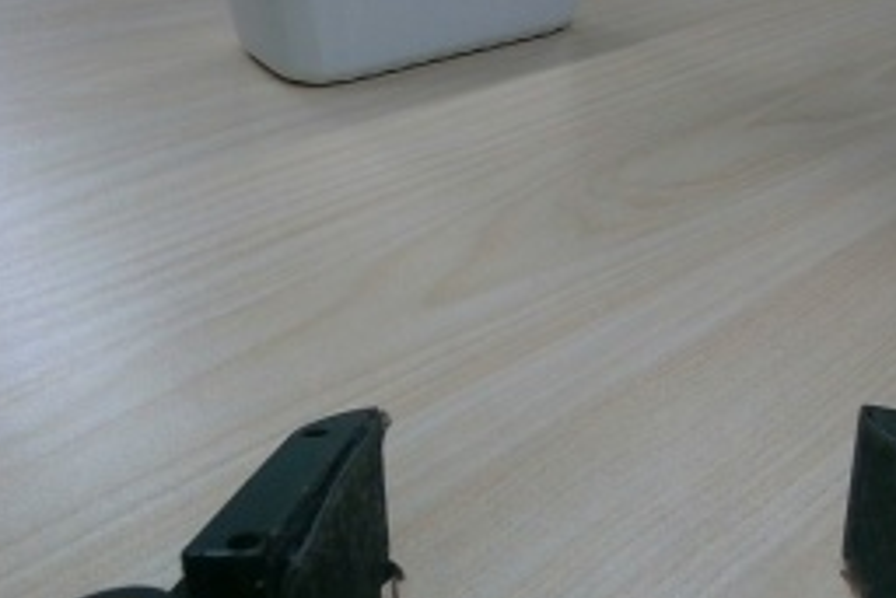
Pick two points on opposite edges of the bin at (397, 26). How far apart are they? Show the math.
Real span ~ 12.5 cm
Edges: (239, 33), (547, 33)
Apparent span = 547 - 239 = 308 px
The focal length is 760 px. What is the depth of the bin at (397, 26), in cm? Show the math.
Depth = focal length * real span / apparent span = 760 * 12.5 / 308 = 30.8 cm
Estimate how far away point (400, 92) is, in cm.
29.1
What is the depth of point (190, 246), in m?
0.21
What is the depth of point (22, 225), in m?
0.21
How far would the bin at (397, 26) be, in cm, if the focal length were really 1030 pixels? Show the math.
Depth = focal length * real span / apparent span = 1030 * 12.5 / 308 = 41.8 cm
